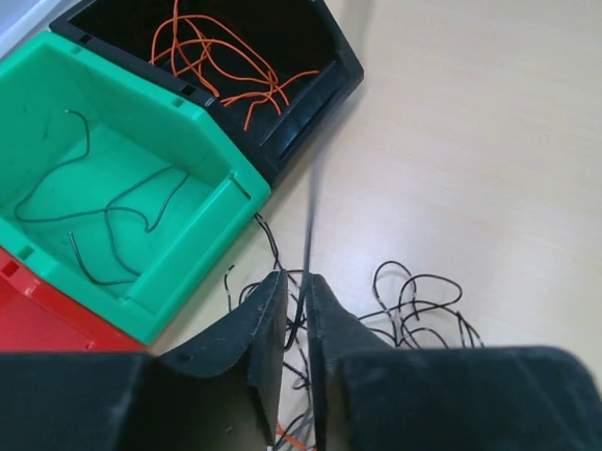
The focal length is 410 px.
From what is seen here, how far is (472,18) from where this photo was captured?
1.210 ft

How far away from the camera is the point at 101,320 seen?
20.9 cm

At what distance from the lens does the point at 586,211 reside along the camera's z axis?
0.898ft

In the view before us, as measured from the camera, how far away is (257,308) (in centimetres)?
10.6

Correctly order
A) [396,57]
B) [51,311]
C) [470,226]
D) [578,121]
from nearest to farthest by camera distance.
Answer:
[51,311] < [470,226] < [578,121] < [396,57]

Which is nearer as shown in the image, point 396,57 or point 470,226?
point 470,226

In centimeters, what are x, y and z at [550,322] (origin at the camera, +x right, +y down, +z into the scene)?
(15.3, 6.0, 24.2)

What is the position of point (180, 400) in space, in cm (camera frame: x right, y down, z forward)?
(-1.4, 2.0, 4.6)

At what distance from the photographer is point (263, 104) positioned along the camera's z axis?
1.084ft

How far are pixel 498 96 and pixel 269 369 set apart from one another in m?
0.31

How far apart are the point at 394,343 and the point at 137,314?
0.15 metres

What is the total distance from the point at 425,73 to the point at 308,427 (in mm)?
287

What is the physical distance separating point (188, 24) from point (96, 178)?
0.15m

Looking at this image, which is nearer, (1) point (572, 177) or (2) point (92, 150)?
(1) point (572, 177)

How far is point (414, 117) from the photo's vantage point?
32.0 cm

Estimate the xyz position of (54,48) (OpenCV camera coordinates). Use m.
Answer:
(-0.159, -0.115, 0.268)

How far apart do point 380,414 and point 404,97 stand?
0.33 meters

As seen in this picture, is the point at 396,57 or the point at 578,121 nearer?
the point at 578,121

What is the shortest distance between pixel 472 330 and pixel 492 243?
2.47 inches

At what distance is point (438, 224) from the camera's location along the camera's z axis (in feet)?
0.91

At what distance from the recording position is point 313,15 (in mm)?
280

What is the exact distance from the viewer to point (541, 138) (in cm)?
30.4

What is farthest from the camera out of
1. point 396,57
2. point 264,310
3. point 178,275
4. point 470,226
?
point 396,57
